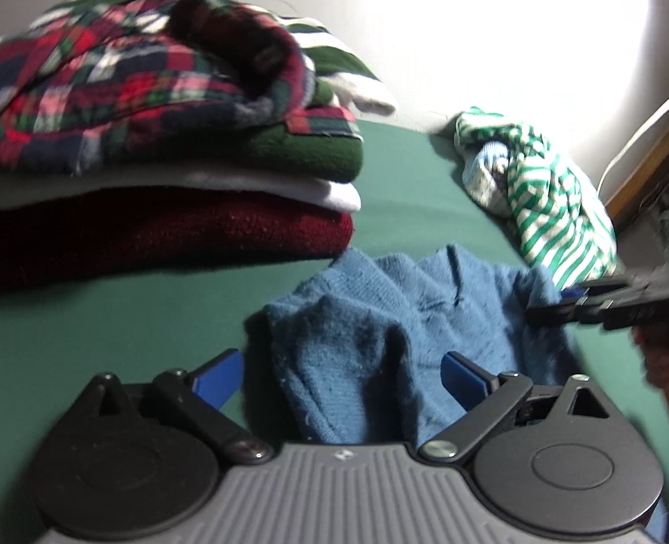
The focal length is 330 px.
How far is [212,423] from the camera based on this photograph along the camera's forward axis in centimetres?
6.8

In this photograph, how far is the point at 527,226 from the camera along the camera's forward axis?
32.3 centimetres

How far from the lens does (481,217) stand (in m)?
0.35

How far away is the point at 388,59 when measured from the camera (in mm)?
345

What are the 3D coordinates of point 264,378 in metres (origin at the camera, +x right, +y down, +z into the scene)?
(-0.036, 0.054, 0.159)

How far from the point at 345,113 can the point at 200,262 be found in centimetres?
12.0

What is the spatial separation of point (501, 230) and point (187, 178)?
34.5 centimetres

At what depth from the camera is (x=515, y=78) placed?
0.41 m

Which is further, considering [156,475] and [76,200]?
[76,200]

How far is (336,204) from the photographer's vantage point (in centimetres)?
19.1

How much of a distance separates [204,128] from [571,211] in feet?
1.33

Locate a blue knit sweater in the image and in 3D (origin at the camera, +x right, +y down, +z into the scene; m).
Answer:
[359, 317], at (0.011, 0.020, 0.143)

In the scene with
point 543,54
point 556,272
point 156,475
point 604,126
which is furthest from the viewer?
point 604,126

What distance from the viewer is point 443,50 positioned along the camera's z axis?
0.35 m

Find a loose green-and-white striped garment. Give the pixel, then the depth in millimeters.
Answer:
(551,195), 317 millimeters

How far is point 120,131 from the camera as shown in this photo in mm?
91

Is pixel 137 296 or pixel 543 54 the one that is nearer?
pixel 137 296

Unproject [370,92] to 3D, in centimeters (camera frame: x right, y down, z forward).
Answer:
(2.0, -10.6, 17.1)

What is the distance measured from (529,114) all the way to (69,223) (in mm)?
686
